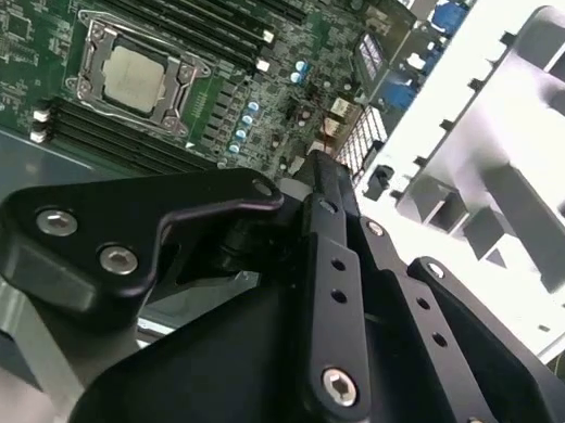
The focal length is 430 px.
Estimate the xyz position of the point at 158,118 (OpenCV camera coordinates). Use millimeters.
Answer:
(-101, -76, 350)

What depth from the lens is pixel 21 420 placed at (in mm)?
400

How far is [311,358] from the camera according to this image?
6.8cm

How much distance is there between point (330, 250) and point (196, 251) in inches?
1.27

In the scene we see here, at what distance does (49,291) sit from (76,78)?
32.1 centimetres

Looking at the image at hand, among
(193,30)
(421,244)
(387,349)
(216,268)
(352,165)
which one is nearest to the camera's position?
(387,349)

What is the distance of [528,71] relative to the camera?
0.328 metres

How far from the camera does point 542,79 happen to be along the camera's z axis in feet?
1.083

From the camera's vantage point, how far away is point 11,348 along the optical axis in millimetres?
83

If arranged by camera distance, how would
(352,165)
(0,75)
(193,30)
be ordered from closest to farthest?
(352,165)
(193,30)
(0,75)

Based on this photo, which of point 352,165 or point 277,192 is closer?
point 277,192

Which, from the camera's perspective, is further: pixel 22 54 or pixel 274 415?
pixel 22 54

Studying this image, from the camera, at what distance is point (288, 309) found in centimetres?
8.7

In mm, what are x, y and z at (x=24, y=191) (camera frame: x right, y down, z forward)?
(-47, -4, 78)

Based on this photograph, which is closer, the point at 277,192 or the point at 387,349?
the point at 387,349

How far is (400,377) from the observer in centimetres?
8.3

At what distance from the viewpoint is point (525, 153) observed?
1.201 ft

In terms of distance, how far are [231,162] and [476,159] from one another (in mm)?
215

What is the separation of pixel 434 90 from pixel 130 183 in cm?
13.8

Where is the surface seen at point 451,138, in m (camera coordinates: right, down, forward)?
(0.145, -0.063, 0.364)

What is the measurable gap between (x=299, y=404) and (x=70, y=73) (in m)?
0.353

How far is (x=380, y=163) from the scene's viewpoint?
20.1cm

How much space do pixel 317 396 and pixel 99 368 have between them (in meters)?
0.034
